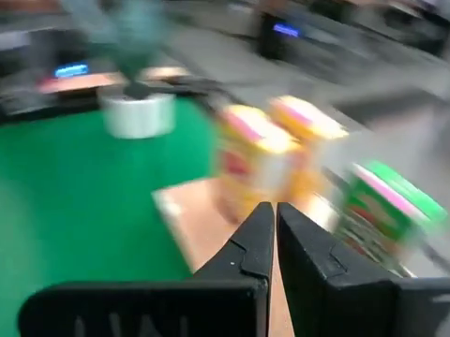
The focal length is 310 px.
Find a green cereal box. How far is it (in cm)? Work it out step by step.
Position in the image: (391, 213)
Edges: (345, 188), (418, 242)
Size in pixels = √((418 − 345)² + (242 − 188)²) = 91 px
True size ≈ 7.5 cm
Depth = focal length × true size ÷ size in pixels = 310 × 7.5 ÷ 91 = 25.5 cm
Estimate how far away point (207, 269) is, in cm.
6.3
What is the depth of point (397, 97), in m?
3.337
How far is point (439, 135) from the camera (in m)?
2.682
